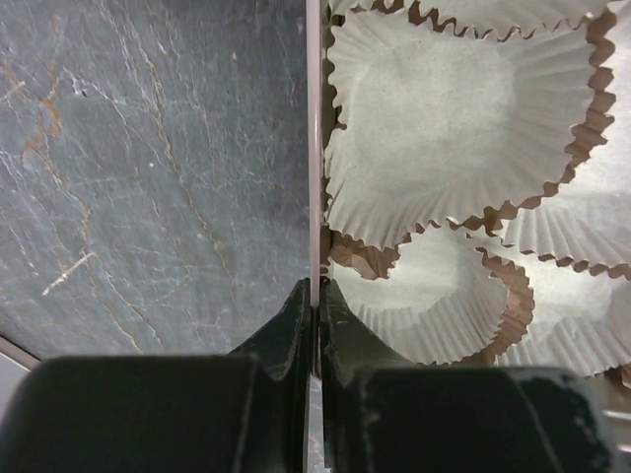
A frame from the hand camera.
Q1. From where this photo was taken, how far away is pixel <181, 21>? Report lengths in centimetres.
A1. Around 12.9 cm.

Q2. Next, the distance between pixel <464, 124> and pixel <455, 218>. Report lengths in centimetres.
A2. About 3.5 cm, straight-line.

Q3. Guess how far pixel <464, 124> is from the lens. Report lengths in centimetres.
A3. The camera is 14.0 cm from pixel <464, 124>.

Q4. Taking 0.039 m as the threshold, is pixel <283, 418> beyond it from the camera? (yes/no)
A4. yes

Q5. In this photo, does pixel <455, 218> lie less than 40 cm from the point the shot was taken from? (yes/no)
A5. yes

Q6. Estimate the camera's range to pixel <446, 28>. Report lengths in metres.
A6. Estimated at 0.122 m.

